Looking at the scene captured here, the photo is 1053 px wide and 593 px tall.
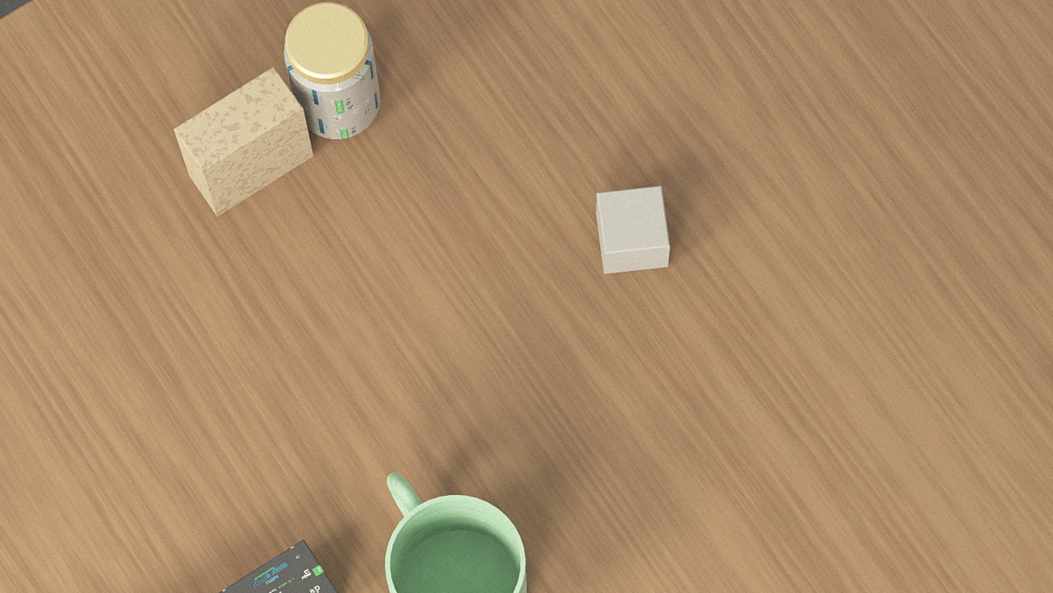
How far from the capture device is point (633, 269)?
204.0 cm

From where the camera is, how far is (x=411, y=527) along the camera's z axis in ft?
6.31

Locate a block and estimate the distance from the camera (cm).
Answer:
(632,229), 200.5 cm

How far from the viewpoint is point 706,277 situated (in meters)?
2.04

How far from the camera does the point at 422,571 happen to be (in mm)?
1974

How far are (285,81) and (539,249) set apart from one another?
8.64 inches

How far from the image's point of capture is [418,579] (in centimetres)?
197.3

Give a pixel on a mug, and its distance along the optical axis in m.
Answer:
[452,545], 1.979 m

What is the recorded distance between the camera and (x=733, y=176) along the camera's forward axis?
2.06m

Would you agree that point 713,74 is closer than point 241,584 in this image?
No

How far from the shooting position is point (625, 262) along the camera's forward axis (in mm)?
2022

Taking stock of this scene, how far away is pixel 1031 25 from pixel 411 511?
57.9cm

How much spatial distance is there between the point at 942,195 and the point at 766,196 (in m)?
0.12

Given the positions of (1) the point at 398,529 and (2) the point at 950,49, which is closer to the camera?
(1) the point at 398,529

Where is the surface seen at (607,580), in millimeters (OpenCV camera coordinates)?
(54, 190, 1975)

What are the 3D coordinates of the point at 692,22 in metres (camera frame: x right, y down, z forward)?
(0.118, -0.195, 2.100)

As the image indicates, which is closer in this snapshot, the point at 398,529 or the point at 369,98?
the point at 398,529

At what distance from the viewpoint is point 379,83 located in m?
2.09

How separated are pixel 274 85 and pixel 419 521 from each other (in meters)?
0.31
